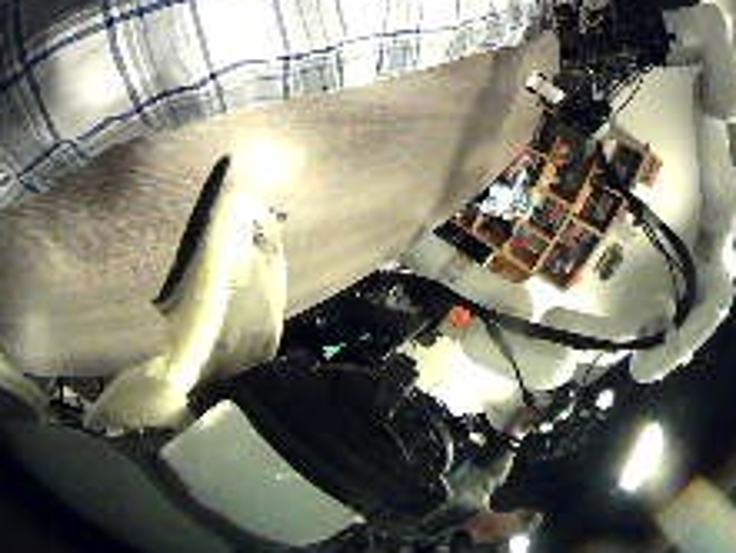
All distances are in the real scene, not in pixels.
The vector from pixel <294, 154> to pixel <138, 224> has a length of 0.106 m.
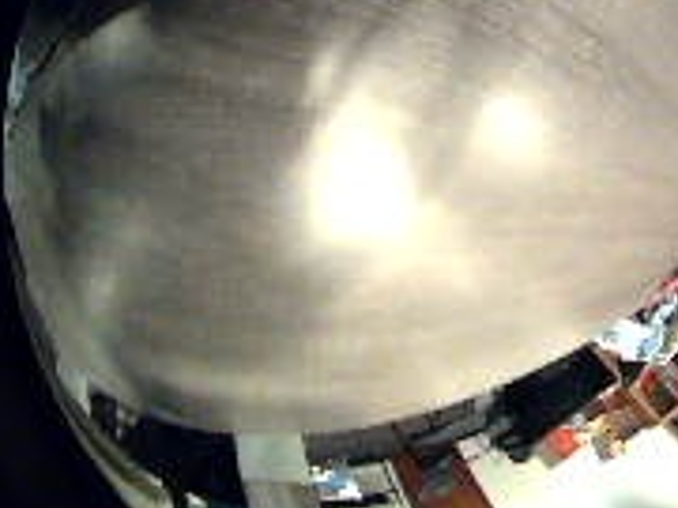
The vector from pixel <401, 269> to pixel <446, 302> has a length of 0.044 m.
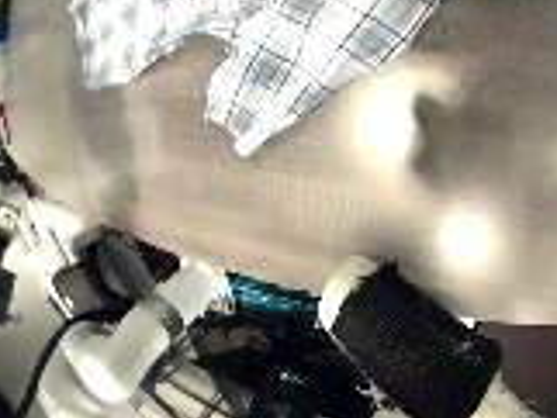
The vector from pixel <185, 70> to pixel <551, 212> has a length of 0.386 m.
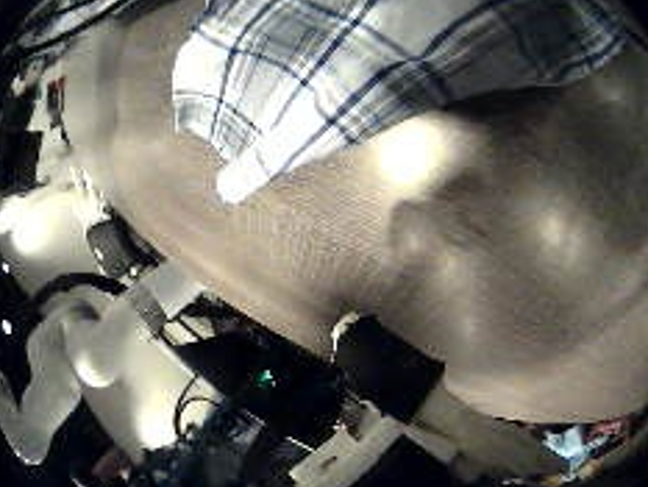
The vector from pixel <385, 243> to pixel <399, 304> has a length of 0.043 m.
